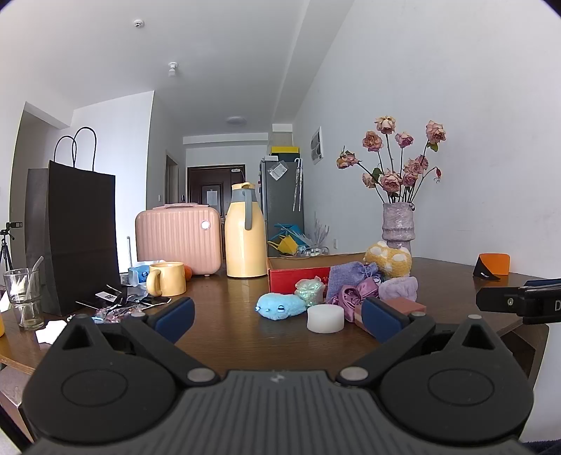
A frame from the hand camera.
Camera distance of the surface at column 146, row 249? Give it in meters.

Looks like 0.81 metres.

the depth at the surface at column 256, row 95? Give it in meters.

The surface at column 256, row 95 sits about 3.26 metres away.

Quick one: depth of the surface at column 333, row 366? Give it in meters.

0.28 metres.

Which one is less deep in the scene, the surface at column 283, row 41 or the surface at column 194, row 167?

The surface at column 283, row 41 is nearer.

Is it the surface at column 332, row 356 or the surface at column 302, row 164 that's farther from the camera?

I'd go with the surface at column 302, row 164.

